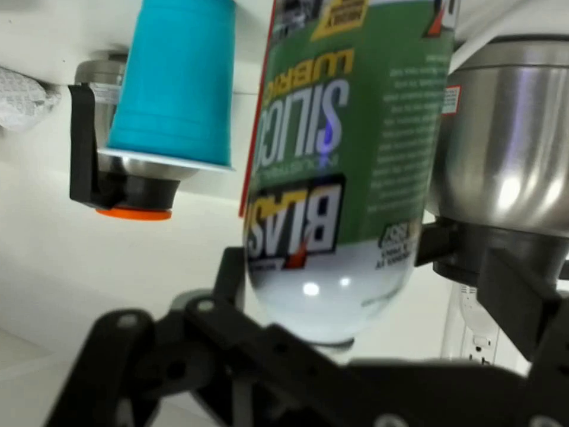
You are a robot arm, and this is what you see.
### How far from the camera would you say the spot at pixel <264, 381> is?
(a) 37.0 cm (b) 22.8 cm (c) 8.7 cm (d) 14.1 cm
(c) 8.7 cm

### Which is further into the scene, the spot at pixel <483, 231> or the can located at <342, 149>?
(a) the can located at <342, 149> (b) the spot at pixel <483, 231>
(b) the spot at pixel <483, 231>

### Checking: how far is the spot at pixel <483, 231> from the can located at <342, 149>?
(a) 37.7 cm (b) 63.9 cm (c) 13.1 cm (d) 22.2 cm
(d) 22.2 cm

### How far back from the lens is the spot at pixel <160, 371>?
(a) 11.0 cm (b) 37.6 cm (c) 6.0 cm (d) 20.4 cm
(a) 11.0 cm

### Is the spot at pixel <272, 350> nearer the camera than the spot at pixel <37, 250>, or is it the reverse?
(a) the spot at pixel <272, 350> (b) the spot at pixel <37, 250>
(a) the spot at pixel <272, 350>

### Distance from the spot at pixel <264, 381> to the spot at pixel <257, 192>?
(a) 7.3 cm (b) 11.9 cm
(a) 7.3 cm

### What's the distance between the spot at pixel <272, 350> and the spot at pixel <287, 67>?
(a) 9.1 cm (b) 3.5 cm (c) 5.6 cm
(a) 9.1 cm

